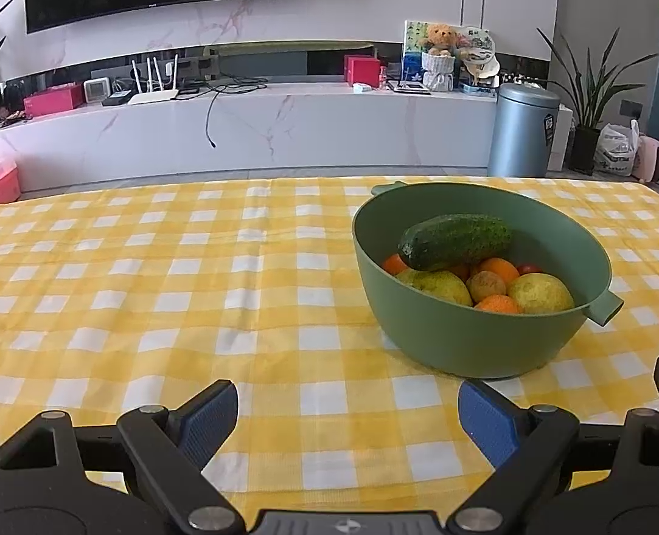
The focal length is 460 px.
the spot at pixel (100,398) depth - 11 inches
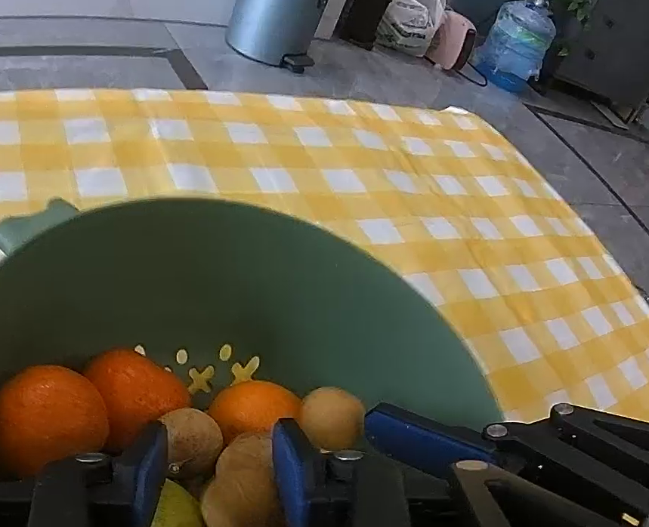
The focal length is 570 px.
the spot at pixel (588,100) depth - 124 inches
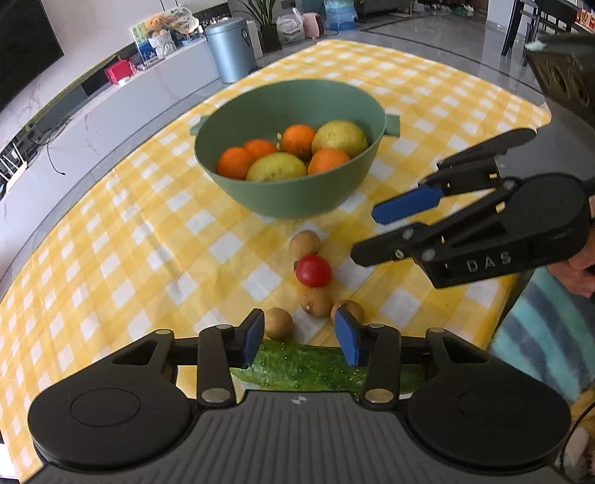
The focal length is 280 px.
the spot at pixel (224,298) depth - 10 inches
